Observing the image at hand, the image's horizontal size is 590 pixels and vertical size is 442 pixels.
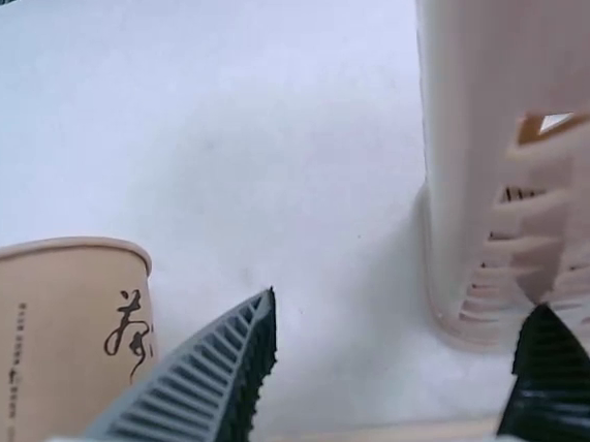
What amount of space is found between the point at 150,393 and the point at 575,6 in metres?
0.087

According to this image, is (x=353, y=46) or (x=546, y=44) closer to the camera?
(x=546, y=44)

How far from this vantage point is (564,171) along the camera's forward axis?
0.248 feet

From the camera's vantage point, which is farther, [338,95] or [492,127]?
[338,95]

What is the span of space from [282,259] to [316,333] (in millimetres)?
34

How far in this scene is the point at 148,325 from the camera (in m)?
0.161

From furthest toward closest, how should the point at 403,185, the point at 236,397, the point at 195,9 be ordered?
the point at 195,9 > the point at 403,185 > the point at 236,397

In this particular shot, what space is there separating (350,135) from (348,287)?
0.233 feet

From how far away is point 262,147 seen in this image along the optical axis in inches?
8.70

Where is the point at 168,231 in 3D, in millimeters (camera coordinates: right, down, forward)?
(-58, 5, 215)

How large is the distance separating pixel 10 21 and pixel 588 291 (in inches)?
14.44

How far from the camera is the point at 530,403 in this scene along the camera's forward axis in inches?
3.44

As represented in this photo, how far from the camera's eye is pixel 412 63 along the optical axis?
21.8 centimetres

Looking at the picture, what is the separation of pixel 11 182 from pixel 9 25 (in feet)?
0.436

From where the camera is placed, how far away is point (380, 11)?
0.237m

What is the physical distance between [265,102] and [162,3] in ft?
0.367

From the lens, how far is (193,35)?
0.873 feet

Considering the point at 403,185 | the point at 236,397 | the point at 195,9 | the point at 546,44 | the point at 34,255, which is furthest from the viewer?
the point at 195,9

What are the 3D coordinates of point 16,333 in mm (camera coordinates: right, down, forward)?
(-78, 31, 132)

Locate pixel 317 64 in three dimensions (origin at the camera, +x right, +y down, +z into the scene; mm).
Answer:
(11, -79, 234)

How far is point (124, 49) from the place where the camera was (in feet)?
0.906

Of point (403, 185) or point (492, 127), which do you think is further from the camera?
point (403, 185)

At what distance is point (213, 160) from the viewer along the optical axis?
22.5 cm
